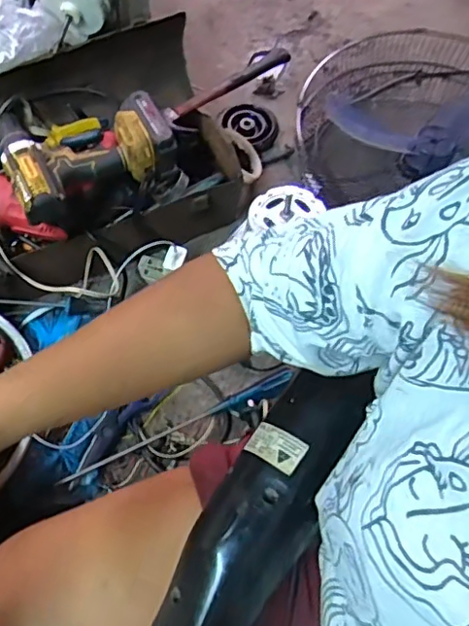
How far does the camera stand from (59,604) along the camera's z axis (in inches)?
16.14

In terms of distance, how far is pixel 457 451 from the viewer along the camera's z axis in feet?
0.88

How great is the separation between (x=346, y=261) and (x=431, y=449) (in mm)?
105

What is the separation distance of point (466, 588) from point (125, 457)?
588mm

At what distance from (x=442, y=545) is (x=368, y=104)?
0.99 metres

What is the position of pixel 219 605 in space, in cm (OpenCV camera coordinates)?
(-1.4, 19.4, 38.8)

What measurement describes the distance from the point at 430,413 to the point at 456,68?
1016 mm

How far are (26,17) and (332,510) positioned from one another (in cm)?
70.0

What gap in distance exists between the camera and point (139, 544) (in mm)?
438

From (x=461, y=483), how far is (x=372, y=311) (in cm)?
9.4

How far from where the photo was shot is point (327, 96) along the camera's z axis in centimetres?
103.5

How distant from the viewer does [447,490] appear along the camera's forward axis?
27.7 centimetres

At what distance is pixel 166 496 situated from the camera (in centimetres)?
47.0

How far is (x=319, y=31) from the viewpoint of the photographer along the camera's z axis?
1.20m

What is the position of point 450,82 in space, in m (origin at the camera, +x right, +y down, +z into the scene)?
(0.379, -0.426, 1.130)

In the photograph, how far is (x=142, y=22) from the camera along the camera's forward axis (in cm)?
79.2

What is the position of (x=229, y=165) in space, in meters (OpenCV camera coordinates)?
(-0.017, -0.231, 0.896)

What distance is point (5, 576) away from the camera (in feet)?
1.37
